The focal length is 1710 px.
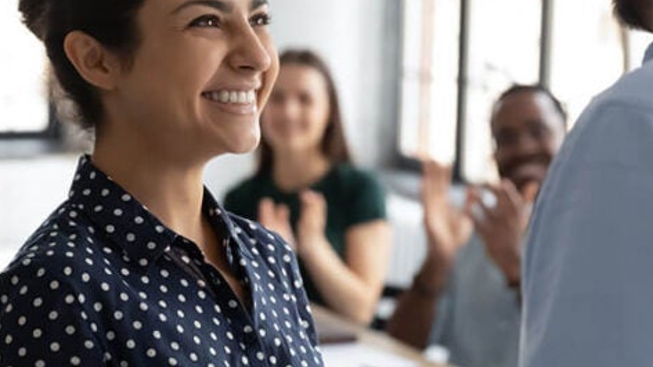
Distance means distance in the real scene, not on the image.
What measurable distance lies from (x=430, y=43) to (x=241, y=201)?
402cm

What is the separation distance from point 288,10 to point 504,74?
1.28 m

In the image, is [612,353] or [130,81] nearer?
[612,353]

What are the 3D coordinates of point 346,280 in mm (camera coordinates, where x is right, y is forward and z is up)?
(50, 4256, -241)

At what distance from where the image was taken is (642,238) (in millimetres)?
998

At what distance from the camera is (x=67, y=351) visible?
4.84 ft

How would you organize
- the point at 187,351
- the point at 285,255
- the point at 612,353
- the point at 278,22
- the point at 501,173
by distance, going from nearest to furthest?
the point at 612,353 < the point at 187,351 < the point at 285,255 < the point at 501,173 < the point at 278,22

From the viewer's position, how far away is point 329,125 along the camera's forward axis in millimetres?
4615

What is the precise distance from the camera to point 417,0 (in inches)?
339

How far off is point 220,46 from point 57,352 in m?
0.38

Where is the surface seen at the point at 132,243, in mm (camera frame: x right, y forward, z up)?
(-185, 1618, -57)

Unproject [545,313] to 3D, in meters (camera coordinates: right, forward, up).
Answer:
(0.13, 1.04, -0.08)

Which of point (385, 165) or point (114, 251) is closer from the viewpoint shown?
point (114, 251)

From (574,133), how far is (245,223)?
85 centimetres

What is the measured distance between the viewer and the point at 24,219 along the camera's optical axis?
8.54m

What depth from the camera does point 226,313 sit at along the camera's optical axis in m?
1.67

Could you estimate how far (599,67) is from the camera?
7185 mm

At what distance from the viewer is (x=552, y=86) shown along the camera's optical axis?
24.4 ft

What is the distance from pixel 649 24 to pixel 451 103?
7.09 m

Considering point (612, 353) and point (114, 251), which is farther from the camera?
point (114, 251)

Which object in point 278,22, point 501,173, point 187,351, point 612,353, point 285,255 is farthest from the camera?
point 278,22

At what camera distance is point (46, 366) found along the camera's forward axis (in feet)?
4.81

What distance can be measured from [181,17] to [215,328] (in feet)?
1.02
